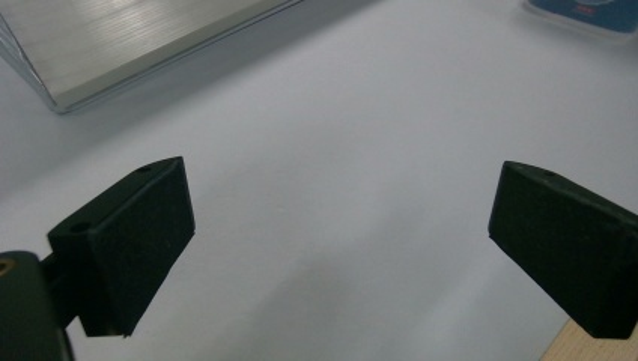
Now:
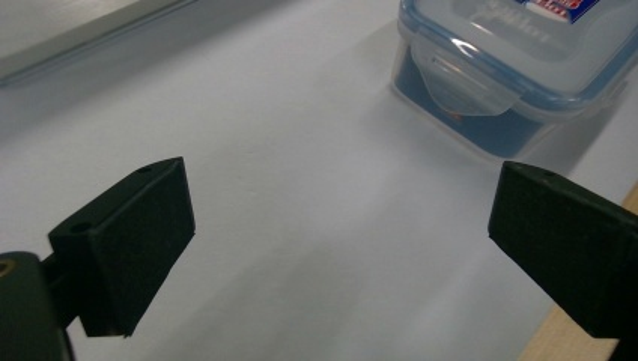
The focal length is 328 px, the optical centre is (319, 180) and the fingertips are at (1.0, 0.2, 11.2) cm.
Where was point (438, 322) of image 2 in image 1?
[446, 332]
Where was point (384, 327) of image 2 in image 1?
[393, 335]
